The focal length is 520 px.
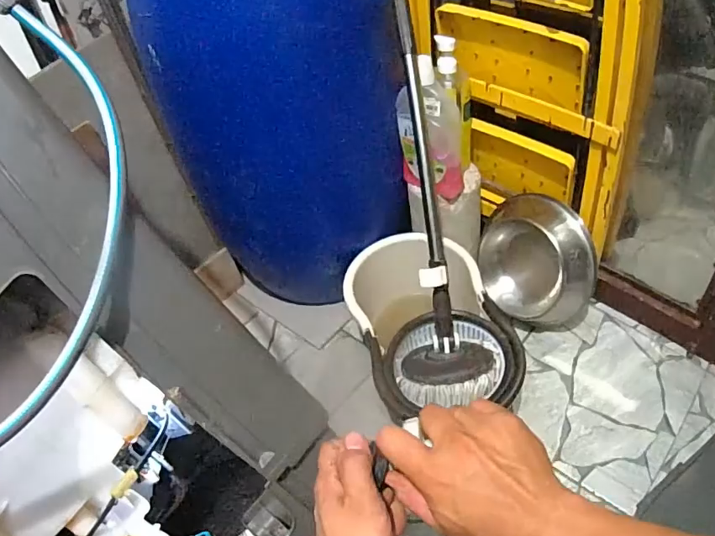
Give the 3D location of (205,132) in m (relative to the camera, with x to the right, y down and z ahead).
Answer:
(-0.269, -0.246, 0.877)

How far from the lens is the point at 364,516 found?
326 mm

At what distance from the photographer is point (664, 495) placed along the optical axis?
2.595ft

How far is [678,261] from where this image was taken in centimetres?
109.9

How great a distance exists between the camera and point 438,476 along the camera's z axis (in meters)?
0.318

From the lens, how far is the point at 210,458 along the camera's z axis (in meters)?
0.871

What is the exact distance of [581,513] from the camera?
0.293 m

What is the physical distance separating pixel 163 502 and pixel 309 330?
24.13 inches

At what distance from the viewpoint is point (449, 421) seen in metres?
0.354

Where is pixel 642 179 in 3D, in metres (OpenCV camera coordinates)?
(0.806, -0.276, 1.306)

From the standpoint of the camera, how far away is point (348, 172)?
38.61 inches

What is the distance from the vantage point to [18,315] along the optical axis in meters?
0.460

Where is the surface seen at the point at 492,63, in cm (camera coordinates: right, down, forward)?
(25.5, -40.1, 92.5)
